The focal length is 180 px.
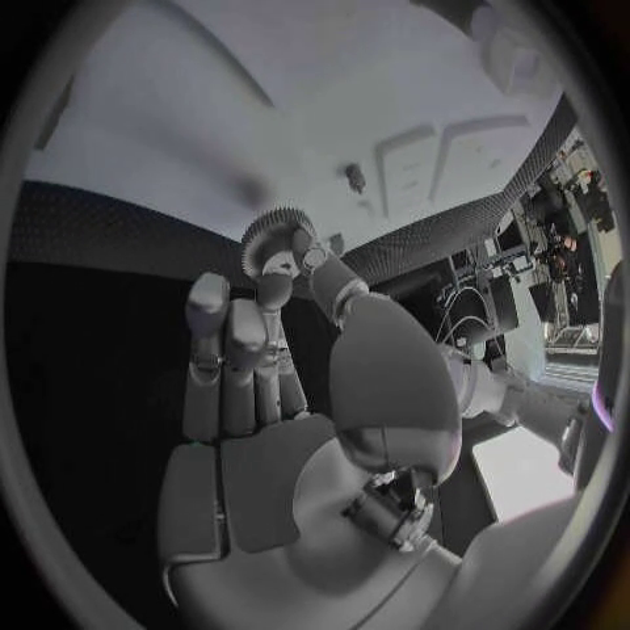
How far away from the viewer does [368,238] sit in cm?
26.9

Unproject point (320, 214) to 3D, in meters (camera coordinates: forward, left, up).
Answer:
(0.185, -0.013, 0.090)

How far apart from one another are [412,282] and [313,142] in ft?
4.567

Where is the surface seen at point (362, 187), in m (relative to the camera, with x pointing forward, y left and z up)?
(0.128, -0.044, 0.085)

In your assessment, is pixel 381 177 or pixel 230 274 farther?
pixel 230 274

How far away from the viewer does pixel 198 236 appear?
0.524 ft

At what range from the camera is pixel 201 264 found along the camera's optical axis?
0.212 m

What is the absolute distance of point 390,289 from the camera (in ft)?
4.269

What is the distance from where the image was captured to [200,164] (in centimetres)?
8.9

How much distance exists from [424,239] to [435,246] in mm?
89

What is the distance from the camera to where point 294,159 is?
0.363 feet

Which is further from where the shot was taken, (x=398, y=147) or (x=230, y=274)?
(x=230, y=274)

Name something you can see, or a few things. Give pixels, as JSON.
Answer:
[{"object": "small toothed gear", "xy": [273, 239]}]

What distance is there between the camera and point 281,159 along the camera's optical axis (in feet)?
0.355

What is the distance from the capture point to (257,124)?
7.9 cm

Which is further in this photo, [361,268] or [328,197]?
[361,268]

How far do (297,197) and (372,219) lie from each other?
117 mm
